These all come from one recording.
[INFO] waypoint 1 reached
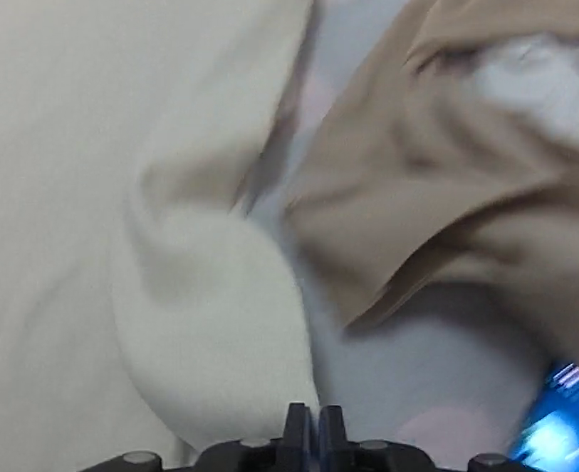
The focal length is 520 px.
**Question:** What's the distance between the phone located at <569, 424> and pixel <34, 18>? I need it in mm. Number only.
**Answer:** 533

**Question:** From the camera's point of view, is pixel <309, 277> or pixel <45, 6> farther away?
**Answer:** pixel <45, 6>

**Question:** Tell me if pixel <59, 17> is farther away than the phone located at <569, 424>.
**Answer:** yes

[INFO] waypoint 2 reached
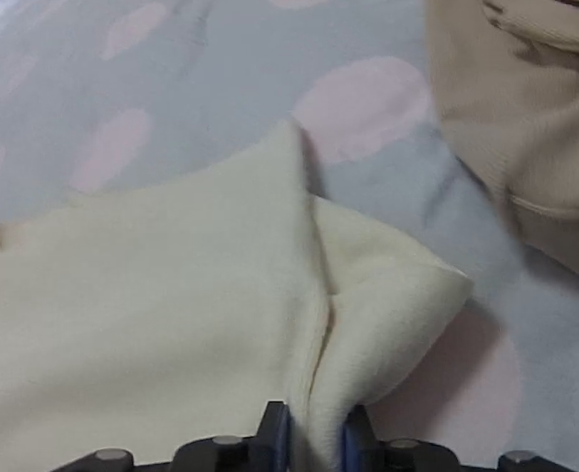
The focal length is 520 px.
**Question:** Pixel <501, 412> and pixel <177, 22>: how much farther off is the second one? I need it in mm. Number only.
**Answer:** 238

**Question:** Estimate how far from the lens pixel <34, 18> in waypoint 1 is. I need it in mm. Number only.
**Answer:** 431

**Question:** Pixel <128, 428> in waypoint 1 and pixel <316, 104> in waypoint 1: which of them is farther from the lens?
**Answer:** pixel <316, 104> in waypoint 1

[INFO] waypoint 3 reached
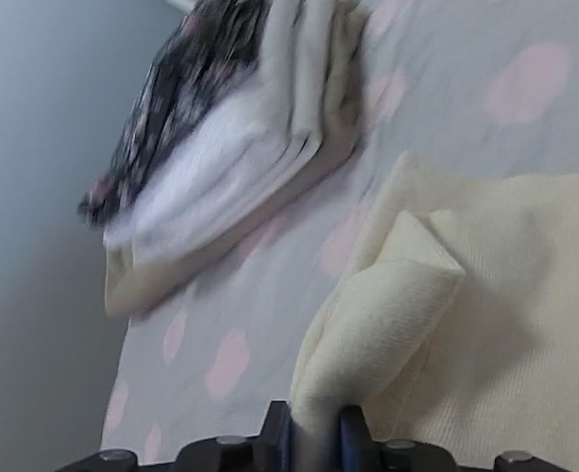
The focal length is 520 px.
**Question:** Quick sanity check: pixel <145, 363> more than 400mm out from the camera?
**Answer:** yes

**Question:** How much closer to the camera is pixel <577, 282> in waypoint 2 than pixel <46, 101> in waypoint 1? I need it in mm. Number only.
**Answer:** 206

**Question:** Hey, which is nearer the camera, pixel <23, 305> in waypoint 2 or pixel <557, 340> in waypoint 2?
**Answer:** pixel <557, 340> in waypoint 2

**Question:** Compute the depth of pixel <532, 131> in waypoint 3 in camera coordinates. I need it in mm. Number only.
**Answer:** 323

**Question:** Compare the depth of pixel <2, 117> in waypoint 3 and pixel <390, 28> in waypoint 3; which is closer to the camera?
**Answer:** pixel <390, 28> in waypoint 3

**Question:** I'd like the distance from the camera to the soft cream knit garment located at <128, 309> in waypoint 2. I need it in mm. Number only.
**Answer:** 209

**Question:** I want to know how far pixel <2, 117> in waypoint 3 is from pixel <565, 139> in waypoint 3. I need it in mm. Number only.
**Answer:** 1740

